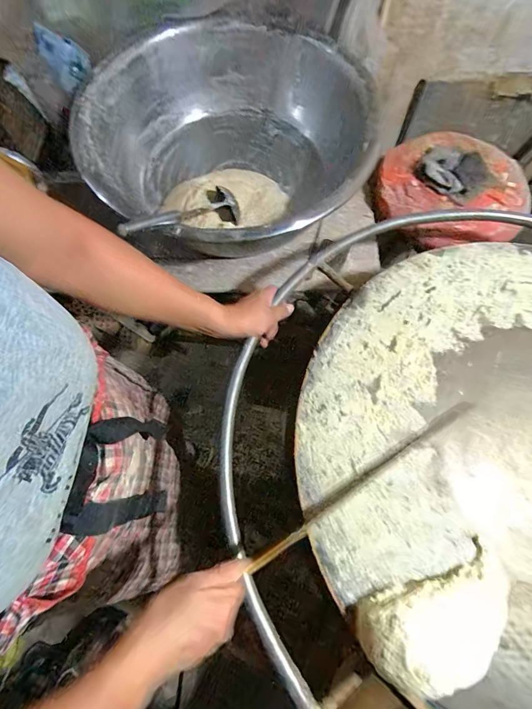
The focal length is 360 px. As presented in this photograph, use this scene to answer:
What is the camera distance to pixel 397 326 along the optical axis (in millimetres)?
518

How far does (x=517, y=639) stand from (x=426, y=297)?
1.372ft

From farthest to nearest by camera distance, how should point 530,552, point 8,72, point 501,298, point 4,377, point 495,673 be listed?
point 8,72 > point 501,298 > point 530,552 > point 495,673 > point 4,377

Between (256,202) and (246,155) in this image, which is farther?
(246,155)

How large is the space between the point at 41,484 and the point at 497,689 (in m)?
0.488

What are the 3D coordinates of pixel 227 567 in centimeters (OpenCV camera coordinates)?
(-3.9, 21.7, 36.9)

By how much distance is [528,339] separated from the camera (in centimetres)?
51.1

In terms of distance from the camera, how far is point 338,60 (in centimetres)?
77.6

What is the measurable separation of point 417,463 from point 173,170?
34.46 inches

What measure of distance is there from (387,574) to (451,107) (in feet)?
3.668

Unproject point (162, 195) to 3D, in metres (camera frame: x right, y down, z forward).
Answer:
(-0.252, -0.389, 0.882)

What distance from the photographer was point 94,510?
1.251ft

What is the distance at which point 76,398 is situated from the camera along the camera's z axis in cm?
26.6

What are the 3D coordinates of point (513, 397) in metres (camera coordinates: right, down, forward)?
(0.328, 0.057, 0.479)

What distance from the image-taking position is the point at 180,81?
0.877 meters

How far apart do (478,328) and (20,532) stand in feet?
1.846

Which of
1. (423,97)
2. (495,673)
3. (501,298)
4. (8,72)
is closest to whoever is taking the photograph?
(495,673)

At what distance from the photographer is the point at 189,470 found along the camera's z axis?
1.220m

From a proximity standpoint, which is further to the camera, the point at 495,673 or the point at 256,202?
the point at 256,202

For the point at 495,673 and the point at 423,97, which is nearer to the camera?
the point at 495,673

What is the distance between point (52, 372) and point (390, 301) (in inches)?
17.44

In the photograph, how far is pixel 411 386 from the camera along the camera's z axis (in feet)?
1.596

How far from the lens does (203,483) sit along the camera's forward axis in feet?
3.890
